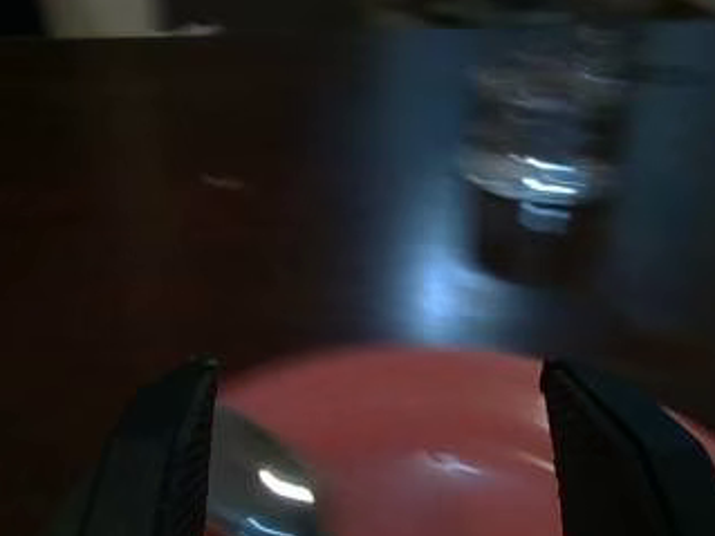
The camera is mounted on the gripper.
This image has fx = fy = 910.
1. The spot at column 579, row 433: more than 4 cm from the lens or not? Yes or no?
yes
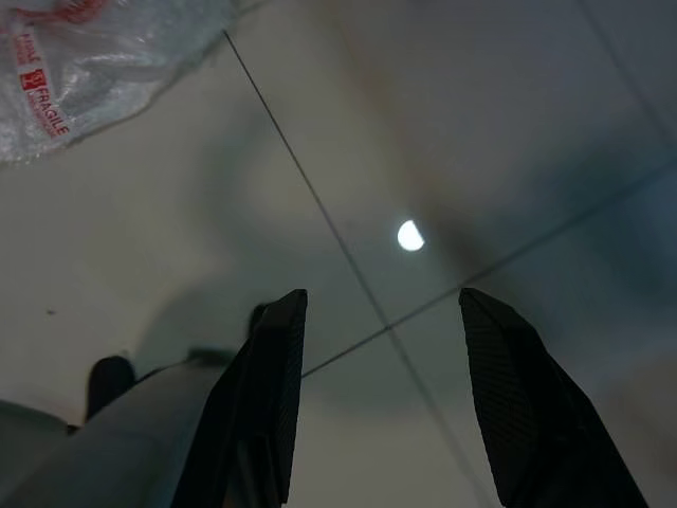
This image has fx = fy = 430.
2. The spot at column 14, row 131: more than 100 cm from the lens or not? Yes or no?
no
